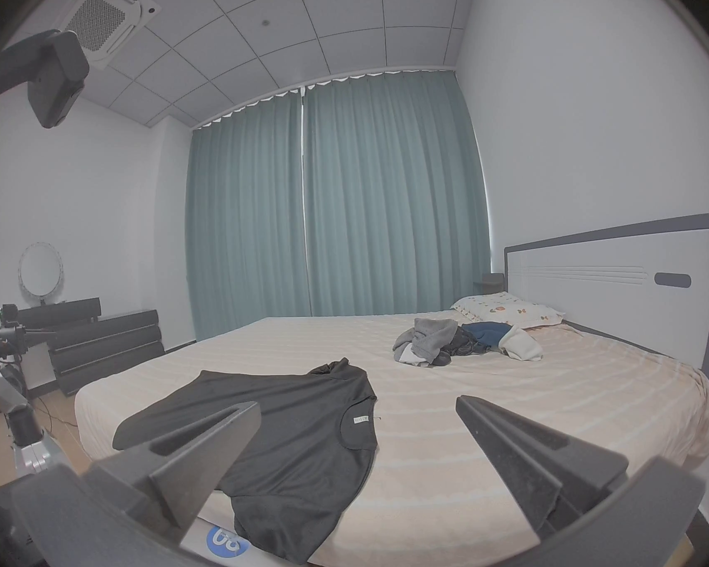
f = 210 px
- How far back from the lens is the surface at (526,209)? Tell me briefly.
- Somewhere near 3.8 ft.
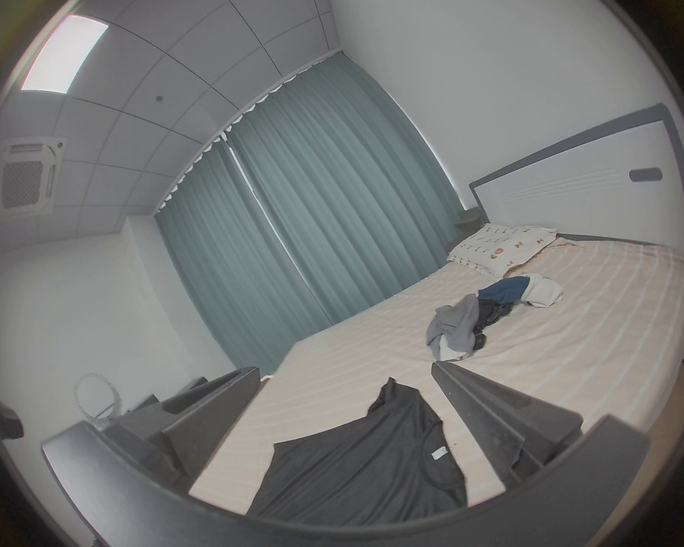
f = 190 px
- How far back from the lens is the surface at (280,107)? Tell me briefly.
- Somewhere near 5.2 ft.
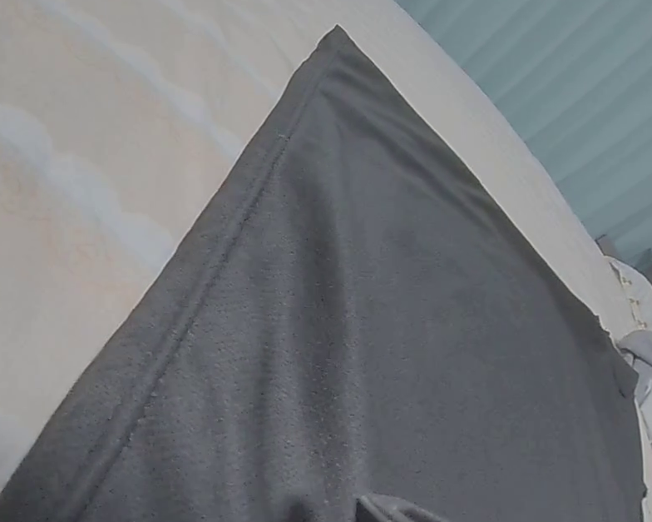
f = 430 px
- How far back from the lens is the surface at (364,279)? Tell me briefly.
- Somewhere near 0.6 ft.
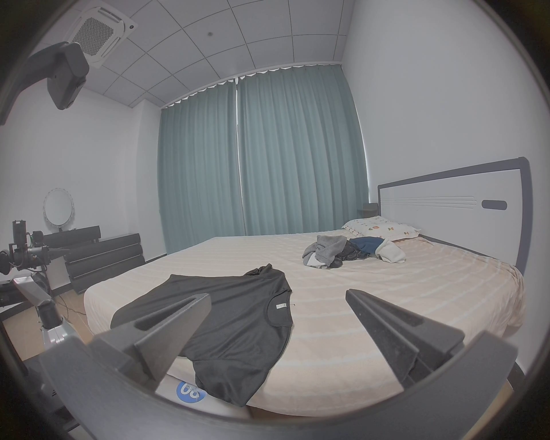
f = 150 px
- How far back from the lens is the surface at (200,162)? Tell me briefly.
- Somewhere near 6.7 ft.
